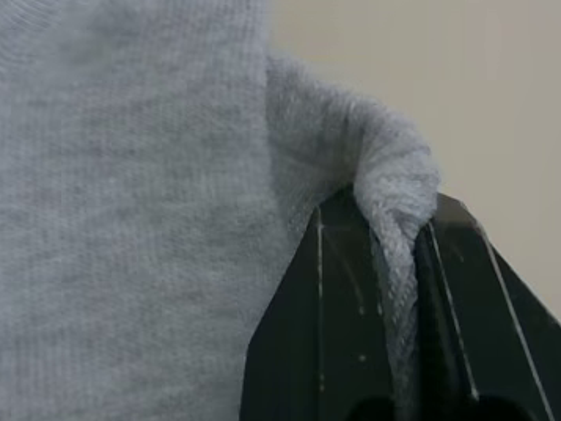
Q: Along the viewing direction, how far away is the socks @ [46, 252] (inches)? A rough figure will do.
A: 3 in
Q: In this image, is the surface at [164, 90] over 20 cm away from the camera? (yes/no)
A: No
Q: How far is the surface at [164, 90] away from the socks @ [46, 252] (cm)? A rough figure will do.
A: 3 cm
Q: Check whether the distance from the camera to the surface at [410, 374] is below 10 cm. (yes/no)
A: Yes
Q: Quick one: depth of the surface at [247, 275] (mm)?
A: 85 mm
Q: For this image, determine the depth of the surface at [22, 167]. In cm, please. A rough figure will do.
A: 9 cm
